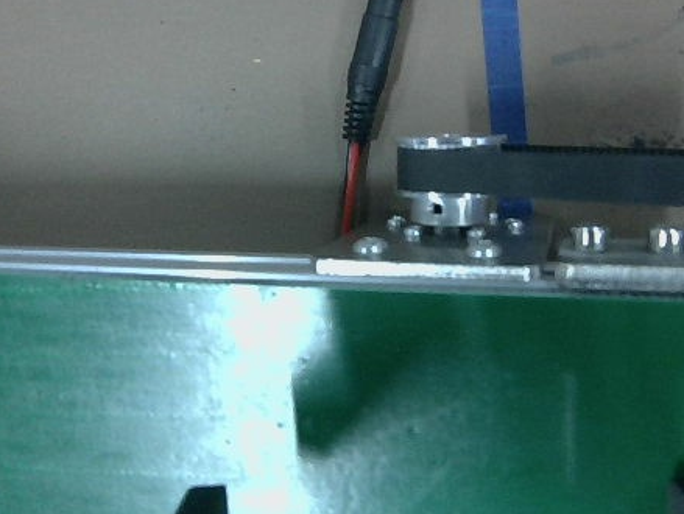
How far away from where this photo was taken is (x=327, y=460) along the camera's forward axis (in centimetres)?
16.3

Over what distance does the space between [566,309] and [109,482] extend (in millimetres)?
117

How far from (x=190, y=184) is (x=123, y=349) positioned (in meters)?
0.08

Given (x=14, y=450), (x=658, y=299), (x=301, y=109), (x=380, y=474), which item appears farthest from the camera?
(x=301, y=109)

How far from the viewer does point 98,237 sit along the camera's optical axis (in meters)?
0.25

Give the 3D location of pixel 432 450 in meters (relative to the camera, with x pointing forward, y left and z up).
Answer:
(0.155, -0.019, -0.041)

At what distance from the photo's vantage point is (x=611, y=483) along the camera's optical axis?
14.5 centimetres

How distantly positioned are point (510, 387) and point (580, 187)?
1.75 inches

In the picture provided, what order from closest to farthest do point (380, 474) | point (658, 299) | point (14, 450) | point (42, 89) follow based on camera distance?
point (658, 299)
point (380, 474)
point (14, 450)
point (42, 89)

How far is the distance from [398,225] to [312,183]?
0.04m

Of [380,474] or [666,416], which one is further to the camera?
[380,474]

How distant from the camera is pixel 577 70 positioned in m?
0.19

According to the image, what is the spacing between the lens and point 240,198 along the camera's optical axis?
0.23m

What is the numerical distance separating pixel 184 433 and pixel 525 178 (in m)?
0.10

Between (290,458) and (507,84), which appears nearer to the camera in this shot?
(290,458)

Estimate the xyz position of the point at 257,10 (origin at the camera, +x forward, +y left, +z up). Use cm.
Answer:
(21.7, 2.5, 7.5)

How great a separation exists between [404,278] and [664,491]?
0.221ft

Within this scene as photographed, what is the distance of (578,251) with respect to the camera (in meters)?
0.14

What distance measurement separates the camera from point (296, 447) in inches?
6.47

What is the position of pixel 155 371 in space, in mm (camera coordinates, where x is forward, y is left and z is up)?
(171, 43, -26)

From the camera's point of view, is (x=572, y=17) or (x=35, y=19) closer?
(x=572, y=17)

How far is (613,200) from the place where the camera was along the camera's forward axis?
147 mm

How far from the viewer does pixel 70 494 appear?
186 mm
